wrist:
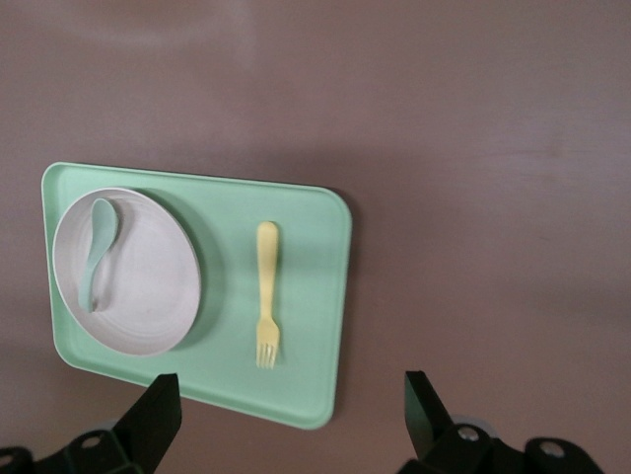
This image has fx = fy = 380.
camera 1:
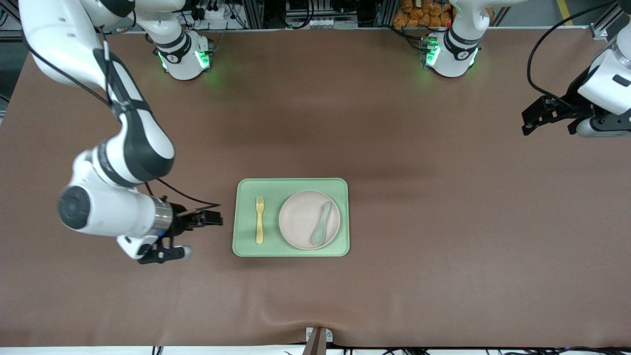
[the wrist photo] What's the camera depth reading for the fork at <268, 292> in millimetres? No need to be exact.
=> roughly 403 mm
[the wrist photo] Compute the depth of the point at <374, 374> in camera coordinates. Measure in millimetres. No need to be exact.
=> roughly 391 mm
